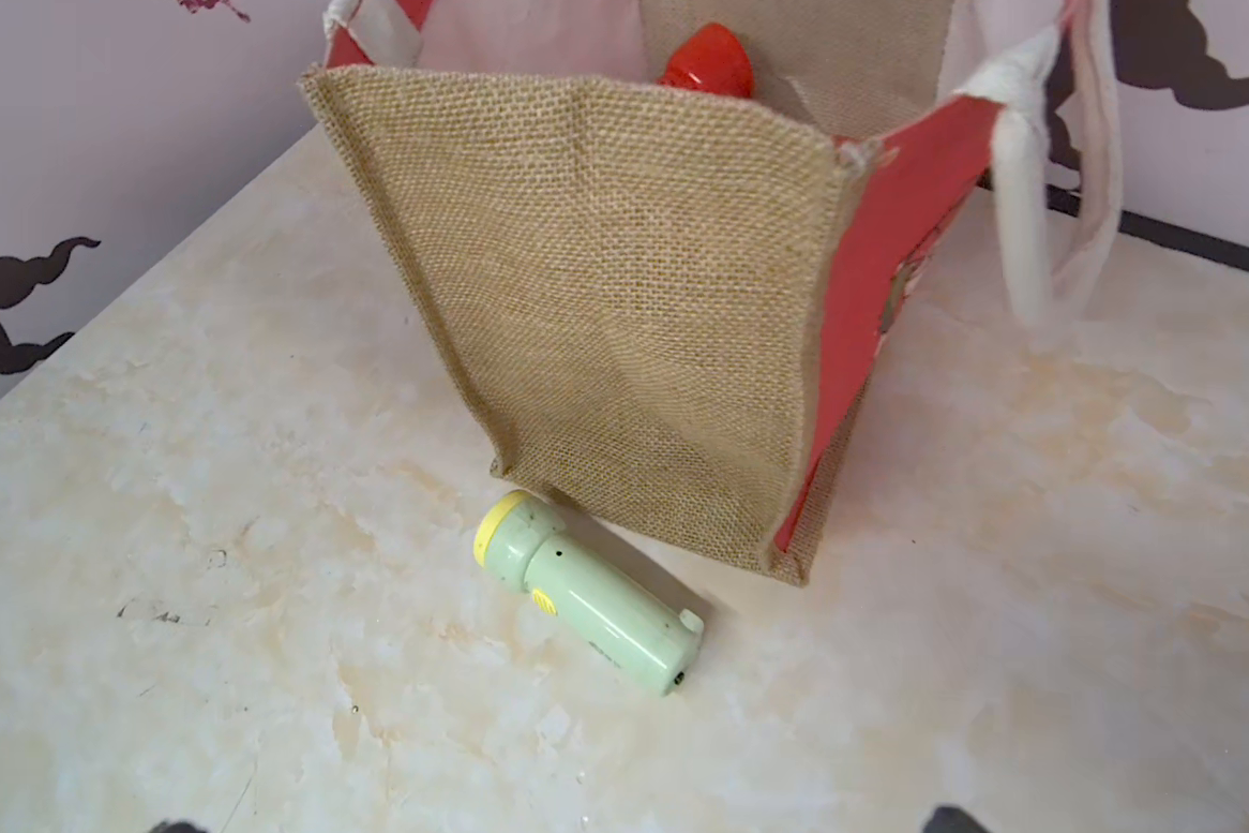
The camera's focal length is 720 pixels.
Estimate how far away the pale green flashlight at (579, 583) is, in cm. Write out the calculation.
Actual span ~ 12.1 cm
Edge pixels: (486, 515), (689, 664)
Span in pixels = sqrt((689 - 486)**2 + (664 - 515)**2) = 252 px
Depth = focal length * actual span / span in pixels = 720 * 12.1 / 252 = 34.6 cm
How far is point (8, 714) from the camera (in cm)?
43.4
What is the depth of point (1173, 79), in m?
0.41
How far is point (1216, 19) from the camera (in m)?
0.38
